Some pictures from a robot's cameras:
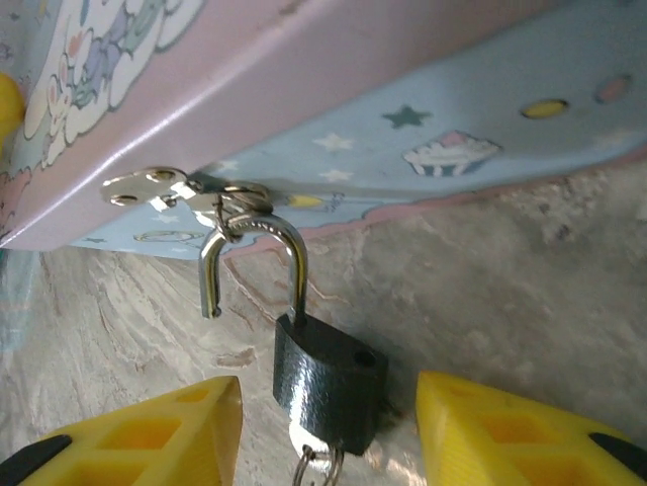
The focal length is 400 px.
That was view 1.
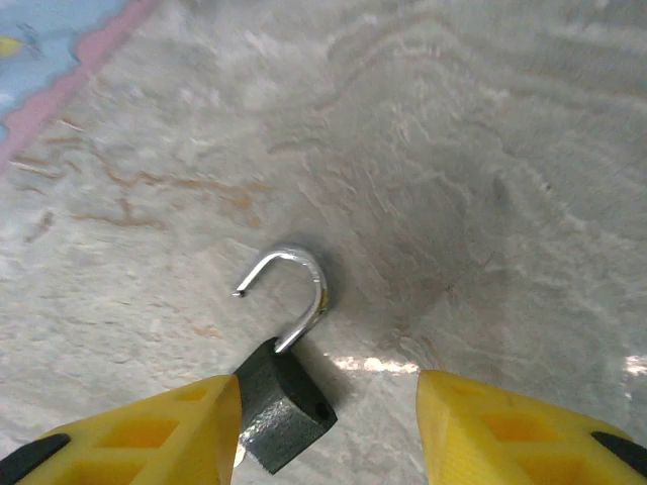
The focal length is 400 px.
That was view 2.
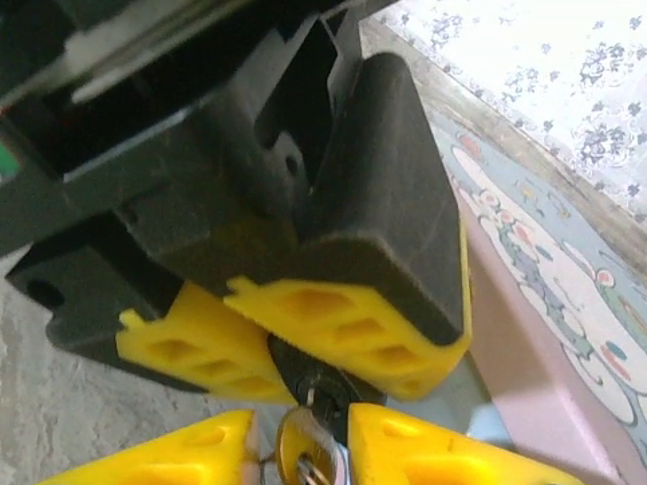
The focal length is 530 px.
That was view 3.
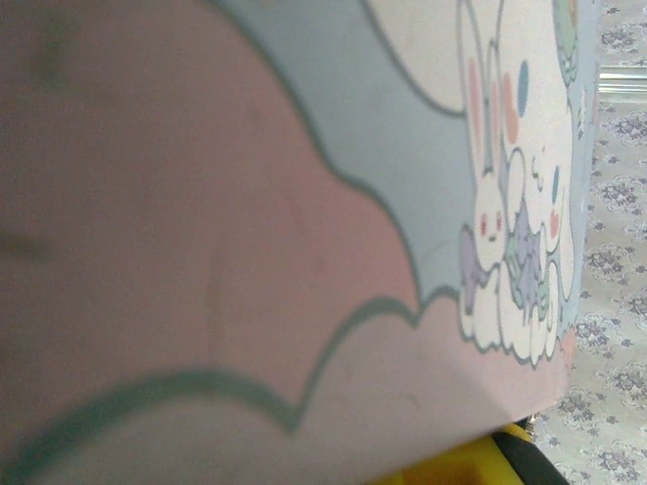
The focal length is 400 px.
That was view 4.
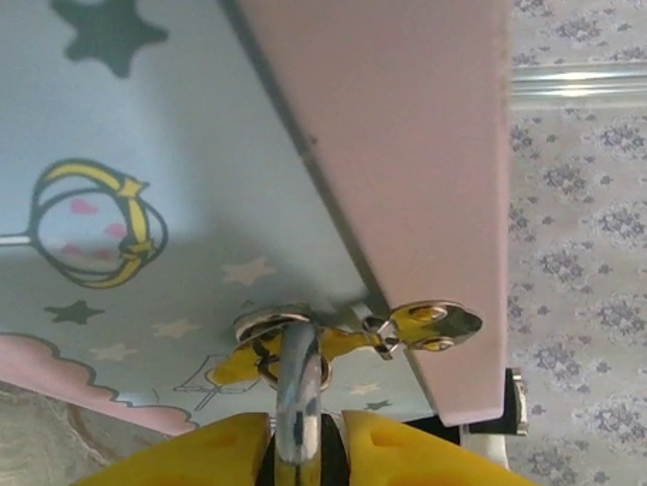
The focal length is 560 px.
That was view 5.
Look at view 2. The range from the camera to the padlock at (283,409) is 0.113 meters.
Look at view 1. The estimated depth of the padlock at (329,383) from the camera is 0.094 meters.
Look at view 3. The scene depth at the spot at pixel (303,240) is 0.068 meters.
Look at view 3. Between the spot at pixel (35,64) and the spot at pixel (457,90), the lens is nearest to the spot at pixel (35,64).
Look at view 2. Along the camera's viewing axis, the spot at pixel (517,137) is 0.092 meters out.
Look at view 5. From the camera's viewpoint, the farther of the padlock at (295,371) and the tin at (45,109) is the padlock.
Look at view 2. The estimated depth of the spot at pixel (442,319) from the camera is 0.106 meters.
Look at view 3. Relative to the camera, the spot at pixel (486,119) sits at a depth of 0.562 meters.
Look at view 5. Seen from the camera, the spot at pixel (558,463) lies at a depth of 0.578 meters.
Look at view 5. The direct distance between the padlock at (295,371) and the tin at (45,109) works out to 0.045 meters.
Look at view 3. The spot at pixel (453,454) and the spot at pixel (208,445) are 0.035 meters apart.
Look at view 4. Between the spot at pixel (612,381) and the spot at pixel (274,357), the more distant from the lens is the spot at pixel (612,381).
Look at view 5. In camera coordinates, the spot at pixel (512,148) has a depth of 0.740 meters.
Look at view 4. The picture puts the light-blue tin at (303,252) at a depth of 0.052 meters.
